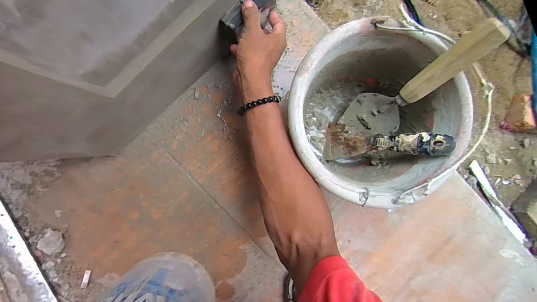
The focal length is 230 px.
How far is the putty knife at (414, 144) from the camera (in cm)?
39.0
